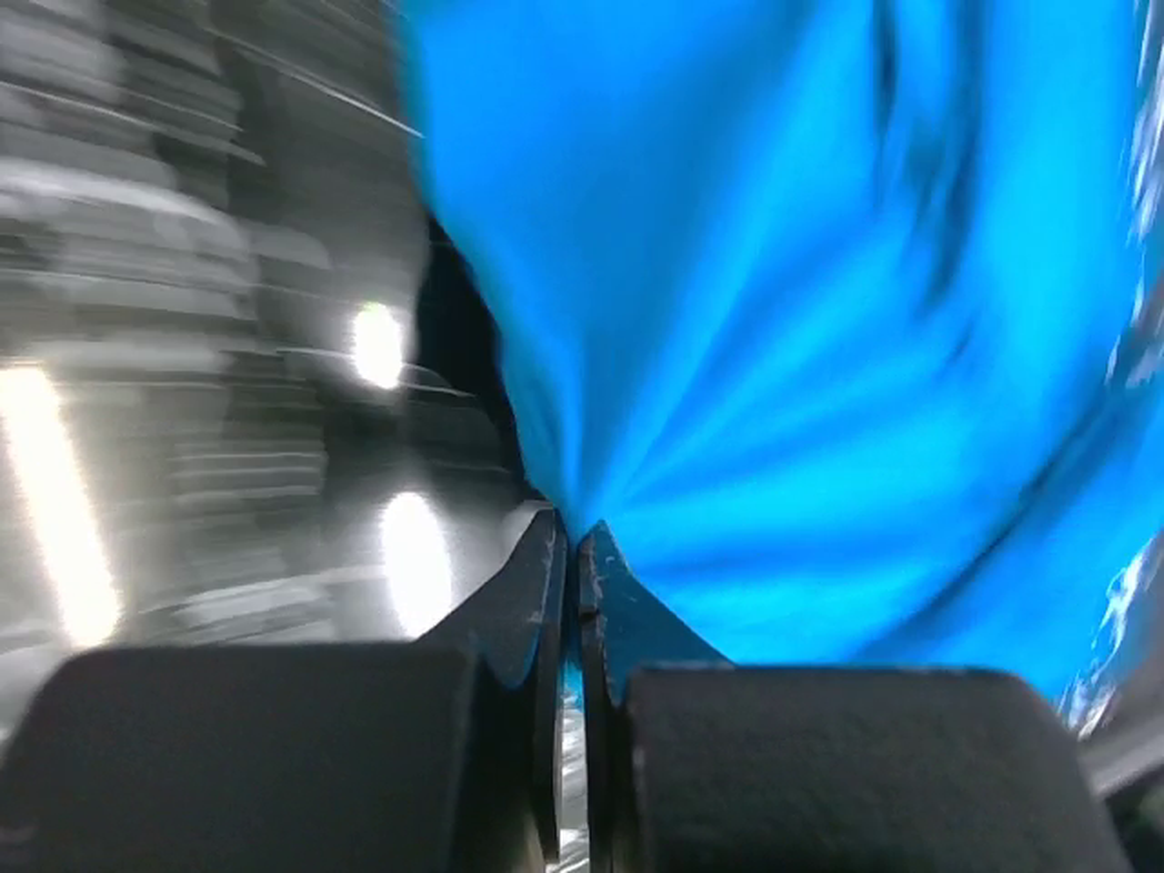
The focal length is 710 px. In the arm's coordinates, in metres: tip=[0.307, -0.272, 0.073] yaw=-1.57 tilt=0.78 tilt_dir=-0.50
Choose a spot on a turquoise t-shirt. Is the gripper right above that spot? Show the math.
Turquoise t-shirt: pixel (782, 273)
Going straight down, the gripper lands at: (485, 471)
Gap right in the picture ~ 0.098 m
Gap up in the picture ~ 0.058 m
Picture right, in the arm's axes = (cos(yaw), sin(yaw)) = (cos(-1.57), sin(-1.57)) = (0.001, -1.000)
Picture up, in the arm's axes = (-sin(yaw), cos(yaw)) = (1.000, 0.001)
Move = gap right * picture right + gap up * picture up = 0.098 * (0.001, -1.000) + 0.058 * (1.000, 0.001) = (0.058, -0.098) m
Goal = tip + move = (0.307, -0.272) + (0.058, -0.098) = (0.365, -0.370) m
Distance to move = sqrt(0.058**2 + (-0.098)**2) = 0.114 m
Lined up (within 0.02 m)? 0.114 >= 0.02, so no
